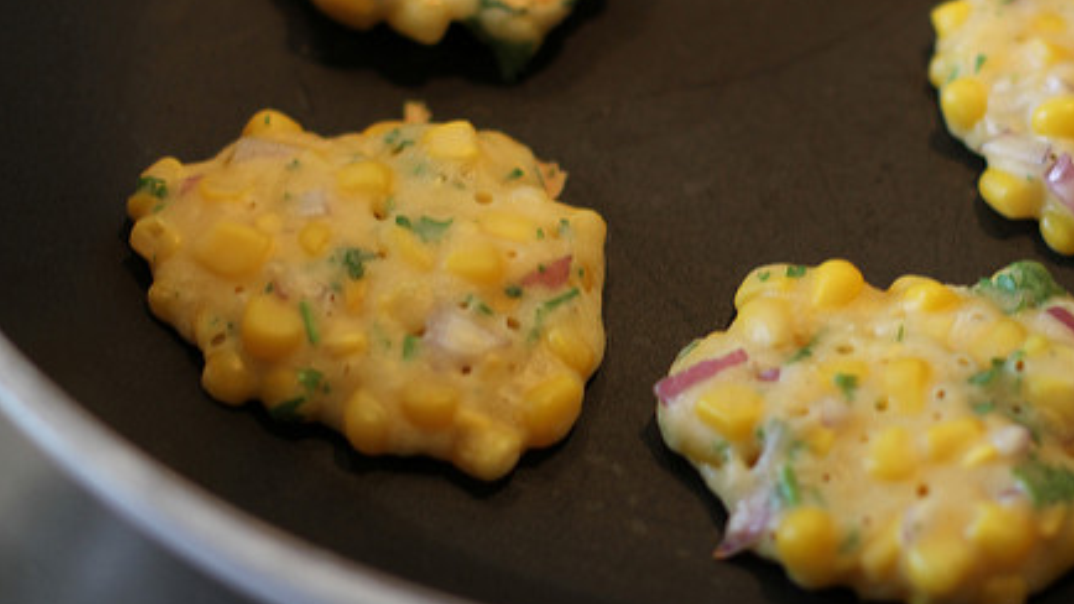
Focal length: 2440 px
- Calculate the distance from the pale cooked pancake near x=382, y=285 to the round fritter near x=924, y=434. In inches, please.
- Roughly 3.3 inches
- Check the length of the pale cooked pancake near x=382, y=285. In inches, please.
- Roughly 2.9 inches
